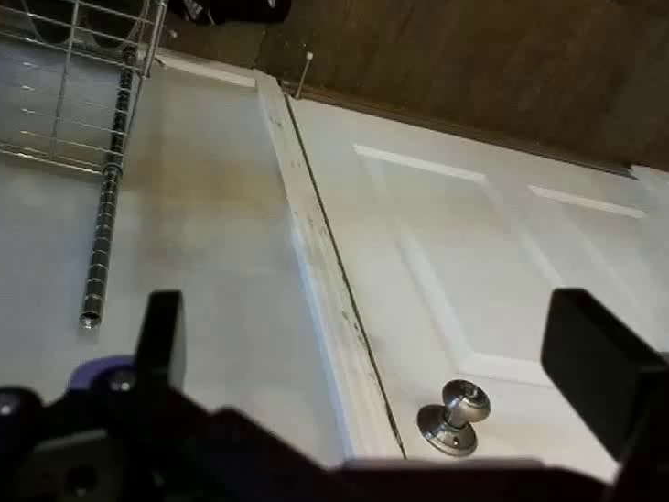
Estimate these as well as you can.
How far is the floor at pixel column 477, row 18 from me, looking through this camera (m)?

Approx. 1.53 meters

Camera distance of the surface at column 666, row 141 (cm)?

Approx. 188 centimeters

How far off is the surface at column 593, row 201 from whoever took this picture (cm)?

Approx. 162 centimeters

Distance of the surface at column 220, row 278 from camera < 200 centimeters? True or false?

True

